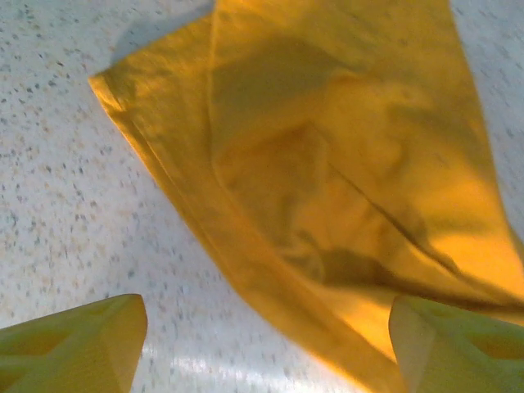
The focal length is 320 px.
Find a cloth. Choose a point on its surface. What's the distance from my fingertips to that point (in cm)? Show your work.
Where the fingertips would meet: pixel (266, 313), depth ≈ 9.3 cm
Cloth: pixel (309, 131), depth ≈ 18.1 cm
Ahead = object depth − fingertip depth = 18.1 − 9.3 = 8.8 cm
Right of the fingertips ≈ 2.6 cm
Down from the fingertips ≈ -7.1 cm
Distance = √(ahead² + right² + down²) = √(8.8² + 2.6² + (-7.1)²) = 11.6 cm
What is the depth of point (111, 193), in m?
0.176
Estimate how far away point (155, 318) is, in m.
0.180
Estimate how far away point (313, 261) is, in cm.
18.3
